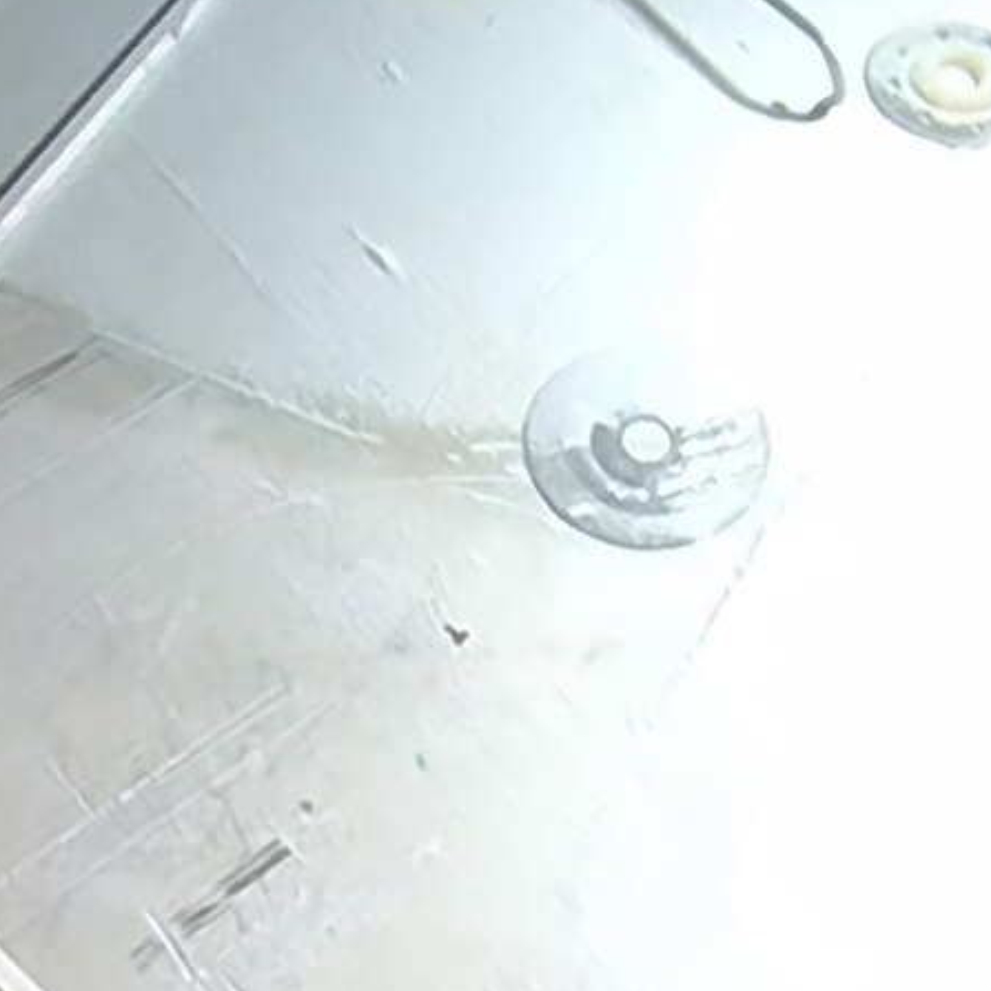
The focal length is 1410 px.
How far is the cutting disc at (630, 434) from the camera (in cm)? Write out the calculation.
Edge pixels: (521, 446), (770, 446)
Real span ≈ 9.9 cm
Span in pixels = 770 - 521 = 249 px
Distance = focal length * real span / span in pixels = 1410 * 9.9 / 249 = 56.1 cm
